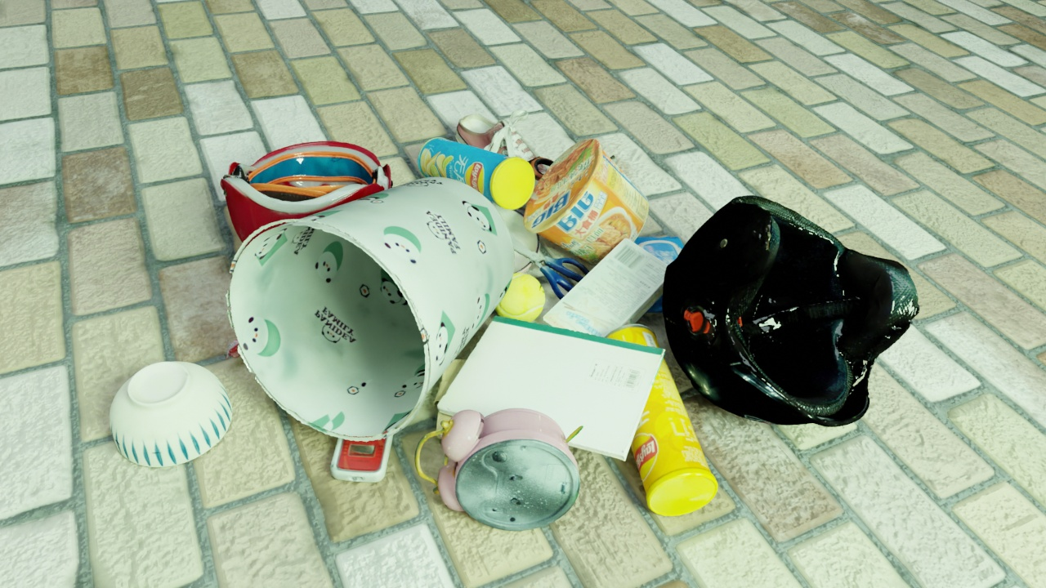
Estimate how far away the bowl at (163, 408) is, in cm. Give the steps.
Opposite edges: (109, 414), (232, 414)
Actual size across the view ≈ 12.7 cm
Size in the image = 232 - 109 = 123 px
Focal length ≈ 750 px
Depth = focal length * actual size / size in the image = 750 * 12.7 / 123 = 77.4 cm
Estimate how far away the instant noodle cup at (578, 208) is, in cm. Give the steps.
Opposite edges: (565, 151), (636, 237)
Actual size across the view ≈ 15.1 cm
Size in the image = sqrt((636 - 565)^2 + (237 - 151)^2) = 112 px
Depth = focal length * actual size / size in the image = 750 * 15.1 / 112 = 101.1 cm
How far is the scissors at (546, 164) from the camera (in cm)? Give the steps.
Opposite edges: (535, 175), (615, 155)
Actual size across the view ≈ 12.4 cm
Size in the image = sqrt((615 - 535)^2 + (175 - 155)^2) = 82 px
Depth = focal length * actual size / size in the image = 750 * 12.4 / 82 = 113.4 cm
